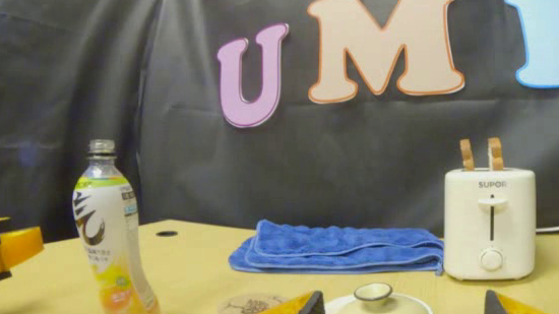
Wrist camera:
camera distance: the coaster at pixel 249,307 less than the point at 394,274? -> yep
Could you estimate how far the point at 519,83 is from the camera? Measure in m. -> 0.585 m
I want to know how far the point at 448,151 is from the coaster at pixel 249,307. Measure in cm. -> 59.4 cm
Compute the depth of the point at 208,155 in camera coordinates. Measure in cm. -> 106.3 cm
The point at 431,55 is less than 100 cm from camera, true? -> yep
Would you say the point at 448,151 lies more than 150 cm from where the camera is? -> nope
